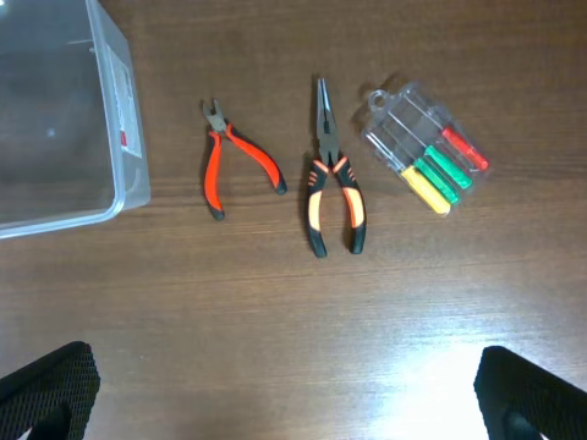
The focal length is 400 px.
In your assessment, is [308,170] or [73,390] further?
[308,170]

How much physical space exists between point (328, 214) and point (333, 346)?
5.16 inches

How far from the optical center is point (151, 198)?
0.38 m

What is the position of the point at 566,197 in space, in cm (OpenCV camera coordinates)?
(27.0, -2.2, 39.3)

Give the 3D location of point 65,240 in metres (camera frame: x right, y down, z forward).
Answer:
(-0.223, 0.020, 0.383)

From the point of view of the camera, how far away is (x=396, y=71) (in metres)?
0.38

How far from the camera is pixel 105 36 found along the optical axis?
0.977 feet

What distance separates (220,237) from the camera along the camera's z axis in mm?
386

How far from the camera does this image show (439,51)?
38.3cm

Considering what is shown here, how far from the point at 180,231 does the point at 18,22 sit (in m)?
0.25

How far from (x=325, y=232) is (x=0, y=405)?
33.5cm

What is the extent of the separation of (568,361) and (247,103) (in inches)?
16.14

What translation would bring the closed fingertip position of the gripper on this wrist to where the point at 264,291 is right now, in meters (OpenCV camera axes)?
(-0.026, 0.036, 0.295)

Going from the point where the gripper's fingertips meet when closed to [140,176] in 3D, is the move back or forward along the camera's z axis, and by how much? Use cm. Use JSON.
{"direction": "forward", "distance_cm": 25.3}

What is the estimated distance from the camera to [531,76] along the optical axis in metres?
0.39

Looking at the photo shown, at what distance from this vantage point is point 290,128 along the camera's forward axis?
38.3 centimetres

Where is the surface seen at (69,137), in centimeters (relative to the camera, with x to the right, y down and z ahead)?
(-21.7, -8.0, 37.7)

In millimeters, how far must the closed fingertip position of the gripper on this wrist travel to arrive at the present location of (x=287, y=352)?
314

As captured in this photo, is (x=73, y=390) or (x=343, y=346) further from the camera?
(x=343, y=346)

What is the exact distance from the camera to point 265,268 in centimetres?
38.9

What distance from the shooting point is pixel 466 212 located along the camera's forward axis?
39.1 centimetres

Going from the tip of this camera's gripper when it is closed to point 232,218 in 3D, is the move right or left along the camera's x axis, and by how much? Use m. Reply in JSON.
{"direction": "left", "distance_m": 0.057}

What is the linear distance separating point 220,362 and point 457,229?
0.27 meters

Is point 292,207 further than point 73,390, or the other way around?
point 292,207

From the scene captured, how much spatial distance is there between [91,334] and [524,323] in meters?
0.43
